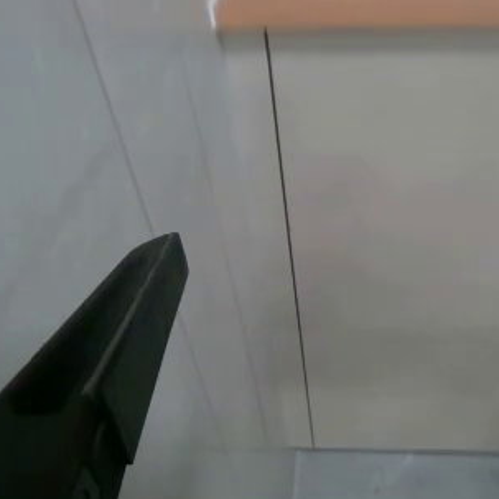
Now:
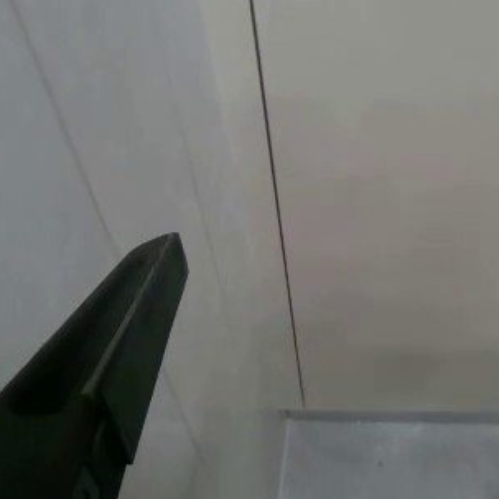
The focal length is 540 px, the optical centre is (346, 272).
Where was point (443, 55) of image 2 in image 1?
[419, 218]
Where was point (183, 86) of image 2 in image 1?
[237, 264]
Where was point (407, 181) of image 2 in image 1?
[395, 293]
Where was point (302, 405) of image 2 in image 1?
[311, 443]
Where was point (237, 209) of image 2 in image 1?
[267, 315]
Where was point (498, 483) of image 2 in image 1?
out of view
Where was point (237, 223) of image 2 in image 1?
[267, 325]
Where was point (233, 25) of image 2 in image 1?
[267, 202]
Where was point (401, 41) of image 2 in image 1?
[388, 211]
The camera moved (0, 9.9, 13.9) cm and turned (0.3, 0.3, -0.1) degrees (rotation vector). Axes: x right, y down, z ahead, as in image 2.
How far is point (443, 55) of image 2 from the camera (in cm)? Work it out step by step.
Match in image 1: (419, 218)
Lens distortion: small
Without the rotation = (419, 218) rotated by (-0.3, -0.3, 0.1) degrees = (416, 221)
Shift in y = 221 − 55 = 166 px
Pixels from centre = 221 − 272 = -51 px
Depth = (focal length × move down − pixels from centre × move ahead) ÷ shift = (540 × 9.9 − (-51) × 13.9) ÷ 166 = (5346 − (-708.9)) ÷ 166 = 6054.9 ÷ 166 = 36.5 cm
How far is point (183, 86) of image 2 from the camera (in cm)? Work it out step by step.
Match in image 1: (237, 264)
Lens distortion: small
Without the rotation = (237, 264) rotated by (-0.3, -0.3, 0.1) degrees = (234, 267)
Shift in y = 267 − 86 = 181 px
Pixels from centre = 267 − 272 = -5 px
Depth = (focal length × move down − pixels from centre × move ahead) ÷ shift = (540 × 9.9 − (-5) × 13.9) ÷ 181 = (5346 − (-69.5)) ÷ 181 = 5415.5 ÷ 181 = 29.9 cm
